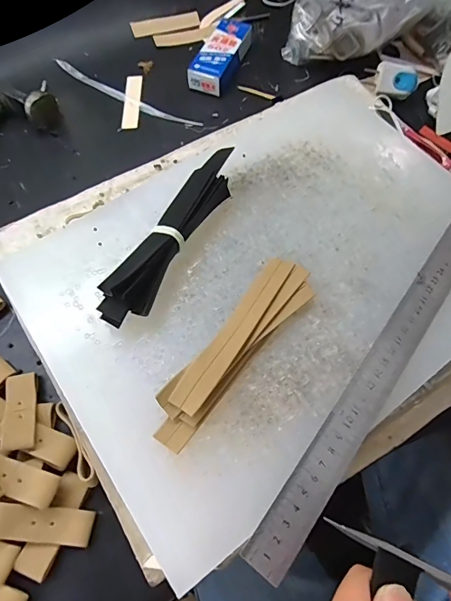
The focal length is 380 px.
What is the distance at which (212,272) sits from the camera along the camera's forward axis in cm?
29.4

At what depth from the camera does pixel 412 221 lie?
314mm

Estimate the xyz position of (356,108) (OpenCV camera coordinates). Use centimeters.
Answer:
(13.0, -19.0, 37.9)

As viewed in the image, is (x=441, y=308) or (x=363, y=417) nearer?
(x=363, y=417)

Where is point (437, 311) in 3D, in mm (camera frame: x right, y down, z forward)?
(155, 8, 281)

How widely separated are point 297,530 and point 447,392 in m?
0.151

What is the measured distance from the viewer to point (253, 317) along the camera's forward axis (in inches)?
10.34

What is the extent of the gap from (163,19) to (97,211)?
0.332 meters

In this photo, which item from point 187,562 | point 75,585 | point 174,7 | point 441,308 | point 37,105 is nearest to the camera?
point 187,562

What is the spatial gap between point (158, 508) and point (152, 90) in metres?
0.427

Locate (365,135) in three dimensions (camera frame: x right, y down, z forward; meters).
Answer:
(0.129, -0.151, 0.352)

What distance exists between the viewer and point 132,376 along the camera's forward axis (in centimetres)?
25.9

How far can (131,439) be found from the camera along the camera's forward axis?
9.47 inches

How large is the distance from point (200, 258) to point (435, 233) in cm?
18.8

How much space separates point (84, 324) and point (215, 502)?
0.147m

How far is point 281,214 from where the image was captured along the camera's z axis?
315mm

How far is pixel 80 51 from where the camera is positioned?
1.510ft

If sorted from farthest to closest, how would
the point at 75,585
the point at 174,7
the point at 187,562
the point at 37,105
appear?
the point at 174,7
the point at 37,105
the point at 75,585
the point at 187,562

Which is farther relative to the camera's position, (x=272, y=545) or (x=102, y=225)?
(x=102, y=225)

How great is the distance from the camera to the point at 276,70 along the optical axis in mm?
463

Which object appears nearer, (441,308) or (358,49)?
(441,308)

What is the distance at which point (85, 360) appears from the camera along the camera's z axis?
0.862 ft

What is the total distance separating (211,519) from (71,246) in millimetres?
217
